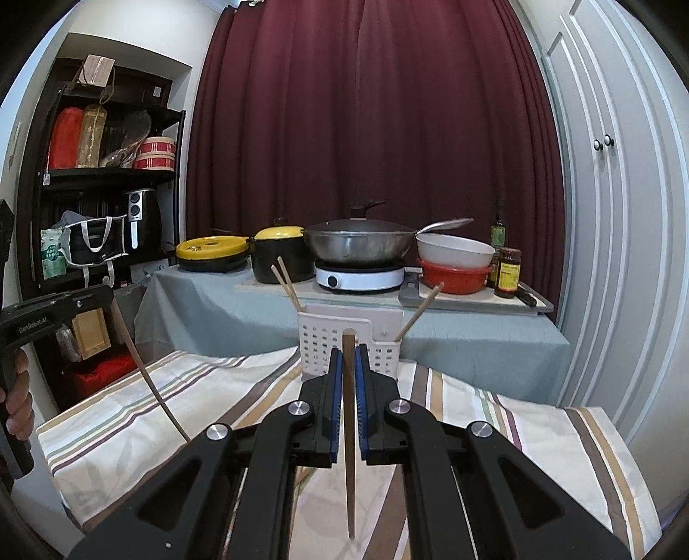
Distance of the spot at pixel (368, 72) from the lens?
84.2 cm
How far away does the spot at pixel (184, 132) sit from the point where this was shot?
102.8 cm
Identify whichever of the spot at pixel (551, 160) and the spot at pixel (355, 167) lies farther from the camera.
The spot at pixel (355, 167)
